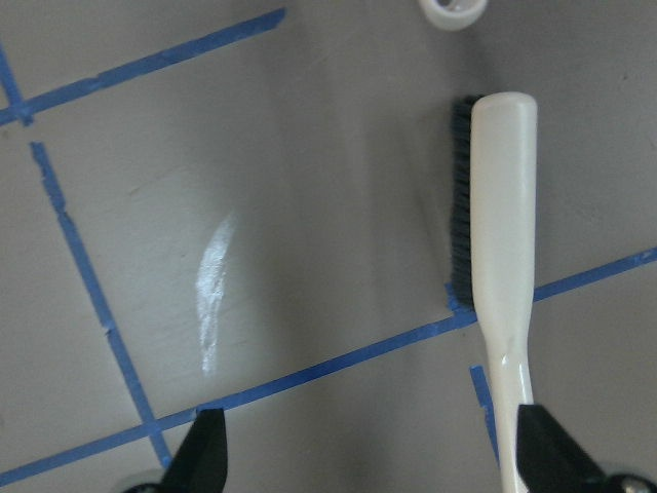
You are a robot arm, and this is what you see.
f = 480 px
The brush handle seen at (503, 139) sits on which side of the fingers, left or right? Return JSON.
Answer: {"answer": "right"}
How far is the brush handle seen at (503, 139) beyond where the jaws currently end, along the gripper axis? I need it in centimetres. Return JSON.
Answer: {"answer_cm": 12.1}
